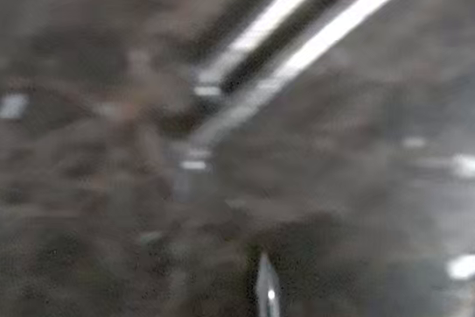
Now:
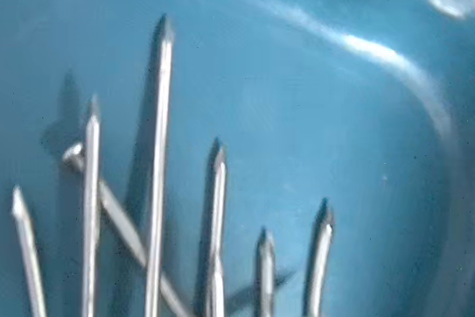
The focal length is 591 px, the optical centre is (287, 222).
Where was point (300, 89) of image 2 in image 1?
out of view
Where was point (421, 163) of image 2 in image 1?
out of view
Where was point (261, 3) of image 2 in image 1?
out of view
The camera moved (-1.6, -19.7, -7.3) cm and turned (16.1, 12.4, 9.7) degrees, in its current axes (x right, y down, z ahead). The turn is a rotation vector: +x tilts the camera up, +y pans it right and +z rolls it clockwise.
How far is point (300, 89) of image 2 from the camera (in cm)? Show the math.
Same point in image 1: out of view, so can't triangulate
Depth: about 13.0 cm
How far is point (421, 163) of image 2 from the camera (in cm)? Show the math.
Same point in image 1: out of view, so can't triangulate
Depth: about 13.7 cm
